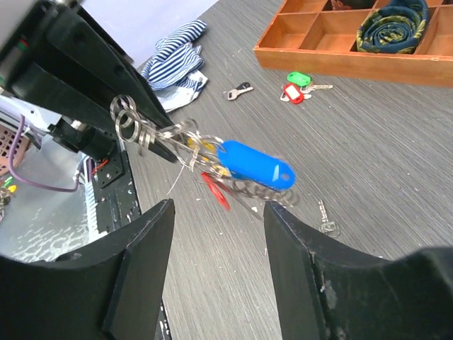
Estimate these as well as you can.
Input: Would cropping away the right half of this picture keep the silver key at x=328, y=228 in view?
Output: no
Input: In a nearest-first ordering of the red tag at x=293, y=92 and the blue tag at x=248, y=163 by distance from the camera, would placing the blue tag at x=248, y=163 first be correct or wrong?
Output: correct
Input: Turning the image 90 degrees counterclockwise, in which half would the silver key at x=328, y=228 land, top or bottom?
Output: top
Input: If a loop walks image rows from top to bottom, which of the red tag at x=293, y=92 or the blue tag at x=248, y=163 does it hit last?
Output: the blue tag
